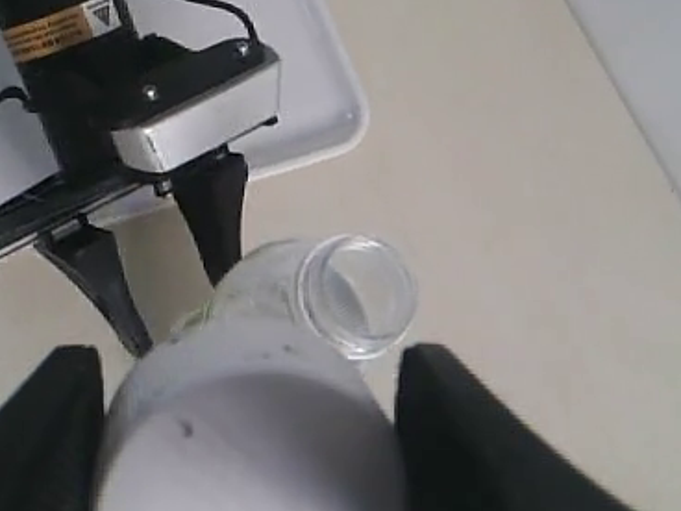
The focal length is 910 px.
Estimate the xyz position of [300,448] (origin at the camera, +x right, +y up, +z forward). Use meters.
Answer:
(-0.004, -0.019, 0.092)

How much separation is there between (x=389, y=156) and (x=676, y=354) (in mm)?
222

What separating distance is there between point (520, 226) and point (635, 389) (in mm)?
119

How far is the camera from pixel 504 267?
23.25 inches

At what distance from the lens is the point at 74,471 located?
0.327 feet

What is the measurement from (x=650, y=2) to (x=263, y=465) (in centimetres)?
58.5

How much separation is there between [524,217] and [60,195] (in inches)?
13.16

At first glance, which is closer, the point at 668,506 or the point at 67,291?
the point at 67,291

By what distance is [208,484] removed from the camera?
85mm

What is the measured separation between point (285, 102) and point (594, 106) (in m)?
0.23

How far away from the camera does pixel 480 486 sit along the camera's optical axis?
0.09 meters

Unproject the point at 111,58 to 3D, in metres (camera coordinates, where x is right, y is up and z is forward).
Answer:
(-0.092, 0.080, 0.358)

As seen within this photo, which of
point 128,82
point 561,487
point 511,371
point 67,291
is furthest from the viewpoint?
point 511,371

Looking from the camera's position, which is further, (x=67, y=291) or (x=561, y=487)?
(x=67, y=291)

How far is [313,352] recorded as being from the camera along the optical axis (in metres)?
0.12

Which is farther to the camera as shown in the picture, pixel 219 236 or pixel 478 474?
pixel 219 236

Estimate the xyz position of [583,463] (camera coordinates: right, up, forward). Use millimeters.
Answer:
(141, -120, 573)

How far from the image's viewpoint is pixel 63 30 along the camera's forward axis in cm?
34.8

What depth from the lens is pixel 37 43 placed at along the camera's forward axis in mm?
349

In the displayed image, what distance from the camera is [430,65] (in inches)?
24.10

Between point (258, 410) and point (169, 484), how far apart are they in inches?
0.78

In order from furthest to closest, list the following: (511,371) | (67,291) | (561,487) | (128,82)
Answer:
(511,371) → (67,291) → (128,82) → (561,487)

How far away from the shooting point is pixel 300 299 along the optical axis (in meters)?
0.29
